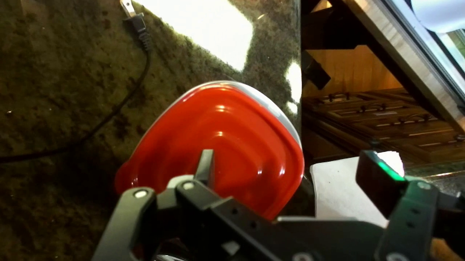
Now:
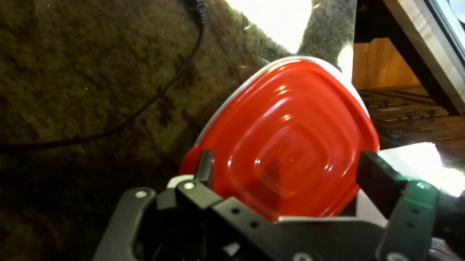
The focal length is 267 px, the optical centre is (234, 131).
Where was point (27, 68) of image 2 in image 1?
[0, 94]
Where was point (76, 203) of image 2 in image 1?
[48, 207]
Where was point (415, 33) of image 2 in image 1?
[386, 41]
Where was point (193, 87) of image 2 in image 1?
[145, 105]
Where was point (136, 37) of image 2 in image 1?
[91, 64]
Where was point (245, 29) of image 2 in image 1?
[189, 52]
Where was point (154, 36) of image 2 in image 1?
[107, 63]
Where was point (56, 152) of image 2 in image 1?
[28, 163]
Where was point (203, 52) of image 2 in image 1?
[152, 74]
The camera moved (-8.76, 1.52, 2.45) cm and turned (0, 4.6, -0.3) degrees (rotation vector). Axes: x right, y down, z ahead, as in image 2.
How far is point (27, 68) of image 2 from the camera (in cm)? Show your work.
Match in image 1: (0, 94)
Lens distortion: small
Corrected for the turn = (0, 94) rotated by (0, -4.6, 0.3) degrees = (-41, 90)
Shift in x = -41 - 27 = -68 px
Pixels from centre = -41 - 234 = -275 px
Depth = (focal length × move right - pixels from centre × move ahead) / shift = (267 × (-8.76) - (-275) × 2.45) / (-68) = (-2338.92 - (-673.75)) / (-68) = -1665.17 / (-68) = 24.5 cm
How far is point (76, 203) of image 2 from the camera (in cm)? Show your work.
Match in image 1: (48, 207)
Lens distortion: small
Corrected for the turn = (48, 207) rotated by (0, -4.6, 0.3) degrees = (14, 211)
Shift in x = 14 - 76 = -62 px
Pixels from centre = 14 - 234 = -220 px
Depth = (focal length × move right - pixels from centre × move ahead) / shift = (267 × (-8.76) - (-220) × 2.45) / (-62) = (-2338.92 - (-539)) / (-62) = -1799.92 / (-62) = 29.0 cm
